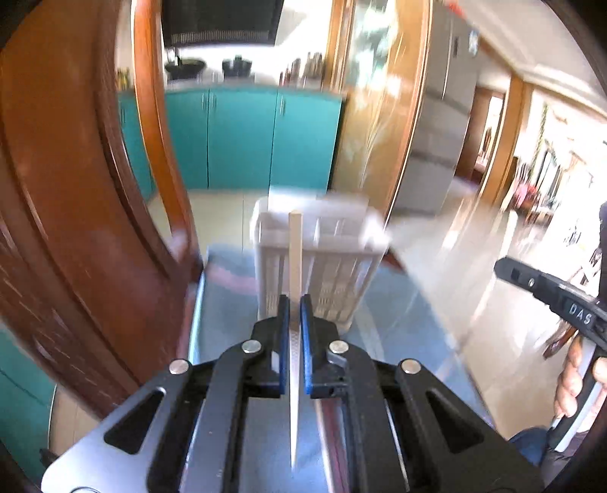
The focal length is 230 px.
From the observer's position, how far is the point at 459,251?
146.7cm

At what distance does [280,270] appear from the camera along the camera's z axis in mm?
243

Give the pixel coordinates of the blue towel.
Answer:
(402, 334)

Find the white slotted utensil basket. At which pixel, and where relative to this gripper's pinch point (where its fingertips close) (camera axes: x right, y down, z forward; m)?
(334, 273), offset (0.044, -0.003, 0.117)

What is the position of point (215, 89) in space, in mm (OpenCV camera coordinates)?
(-472, -934, 1121)

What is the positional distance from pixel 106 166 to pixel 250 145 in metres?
1.387

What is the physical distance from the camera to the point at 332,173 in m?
1.619

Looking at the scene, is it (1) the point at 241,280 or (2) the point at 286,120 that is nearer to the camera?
(1) the point at 241,280

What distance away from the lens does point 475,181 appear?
338.1cm

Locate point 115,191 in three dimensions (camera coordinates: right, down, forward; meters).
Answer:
(-0.148, -0.044, 0.148)

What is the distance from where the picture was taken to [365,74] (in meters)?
1.050

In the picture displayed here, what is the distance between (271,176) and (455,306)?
141.2 centimetres

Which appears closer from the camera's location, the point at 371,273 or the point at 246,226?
the point at 371,273

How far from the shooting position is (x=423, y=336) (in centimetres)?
30.1

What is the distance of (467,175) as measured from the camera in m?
3.451

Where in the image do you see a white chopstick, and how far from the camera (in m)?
[295,258], 0.128 m

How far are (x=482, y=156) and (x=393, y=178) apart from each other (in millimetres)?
4168

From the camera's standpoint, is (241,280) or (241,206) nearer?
(241,280)

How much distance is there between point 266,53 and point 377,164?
1.328 meters

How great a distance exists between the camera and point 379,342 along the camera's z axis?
29.8 cm
